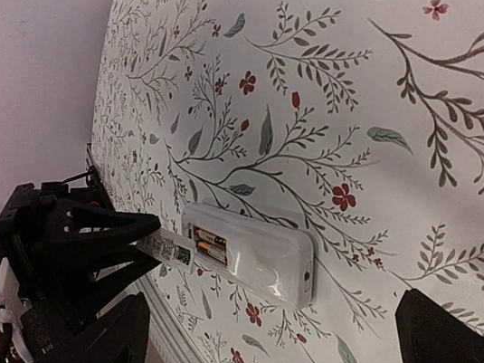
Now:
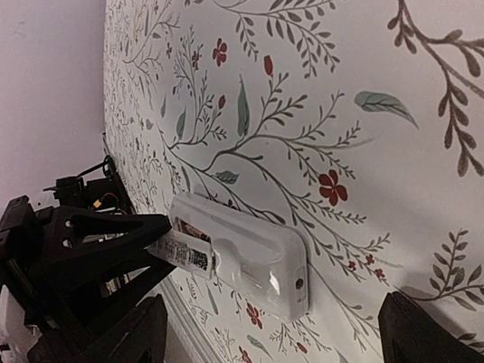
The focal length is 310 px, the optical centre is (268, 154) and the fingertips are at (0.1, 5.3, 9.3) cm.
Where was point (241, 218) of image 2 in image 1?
[257, 223]
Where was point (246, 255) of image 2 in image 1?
[265, 252]
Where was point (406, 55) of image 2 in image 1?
[408, 104]
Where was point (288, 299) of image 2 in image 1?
[297, 288]
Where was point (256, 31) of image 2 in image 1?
[287, 71]
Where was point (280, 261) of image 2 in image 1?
[294, 255]
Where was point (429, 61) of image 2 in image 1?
[423, 109]
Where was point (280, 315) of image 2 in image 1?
[288, 303]
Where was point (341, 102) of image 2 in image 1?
[356, 133]
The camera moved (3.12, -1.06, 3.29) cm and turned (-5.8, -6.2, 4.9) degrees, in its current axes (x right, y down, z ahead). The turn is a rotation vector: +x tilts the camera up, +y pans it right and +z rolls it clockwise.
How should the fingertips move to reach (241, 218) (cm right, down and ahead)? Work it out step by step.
In image 1: (257, 223)
Lens distortion: small
Corrected for the turn = (257, 223) rotated by (5.8, 6.2, -4.9) degrees = (295, 190)
Shift in x = 295 - 241 = 54 px
Pixels from centre = 295 - 268 = 27 px
Depth = (focal length × move right - pixels from centre × move ahead) / shift = (310 × 3.12 - 27 × 3.29) / 54 = (967.2 - 88.83) / 54 = 878.37 / 54 = 16.3 cm
Right of the camera = (x - centre x) × depth / focal length = (241 - 268) × 16.3 / 310 = -1.4 cm
Down from the camera = (y - centre y) × depth / focal length = (218 - 154) × 16.3 / 310 = 3.4 cm
Offset = (right, down, depth) - fingertips = (-1.4, 3.4, 16.3) - (0.1, 5.3, 9.3) = (-1.5, -1.9, 7.0) cm
Is that point where the fingertips would close? no
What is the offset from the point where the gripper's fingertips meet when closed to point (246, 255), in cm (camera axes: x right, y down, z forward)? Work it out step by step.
In image 1: (265, 252)
Lens distortion: small
Corrected for the turn = (265, 252) rotated by (5.8, 6.2, -4.9) degrees = (305, 217)
Shift in x = 305 - 246 = 59 px
Pixels from centre = 305 - 268 = 37 px
Depth = (focal length × move right - pixels from centre × move ahead) / shift = (310 × 3.12 - 37 × 3.29) / 59 = (967.2 - 121.73) / 59 = 845.47 / 59 = 14.3 cm
Right of the camera ≈ -1.1 cm
Down from the camera ≈ 4.8 cm
Offset = (right, down, depth) - fingertips = (-1.1, 4.8, 14.3) - (0.1, 5.3, 9.3) = (-1.2, -0.5, 5.0) cm
Is that point where the fingertips would close? no
